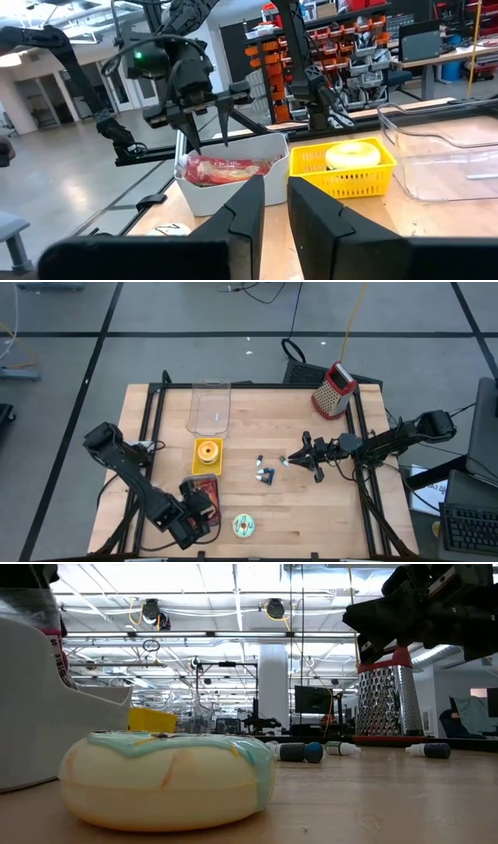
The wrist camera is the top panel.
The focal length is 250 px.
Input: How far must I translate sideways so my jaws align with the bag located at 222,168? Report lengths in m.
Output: 0.062 meters left.
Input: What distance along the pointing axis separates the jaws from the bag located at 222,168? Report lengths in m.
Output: 0.310 meters.
